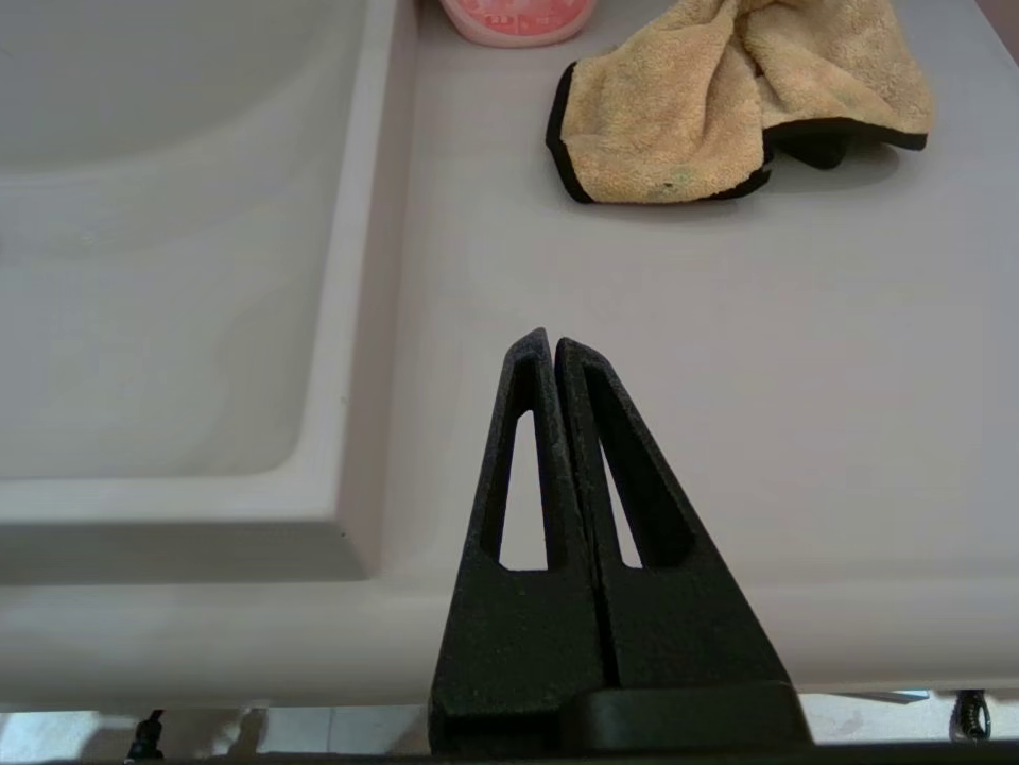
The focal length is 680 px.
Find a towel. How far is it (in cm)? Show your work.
Location: (729, 101)
Edges: (550, 114), (924, 78)
Apparent span = √((924 − 550)² + (114 − 78)²) = 376 px
Physical span ≈ 18.1 cm
Depth = focal length × physical span / apparent span = 680 × 18.1 / 376 = 32.7 cm
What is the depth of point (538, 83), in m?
0.385
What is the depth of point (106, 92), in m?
0.406
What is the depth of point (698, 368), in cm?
28.4
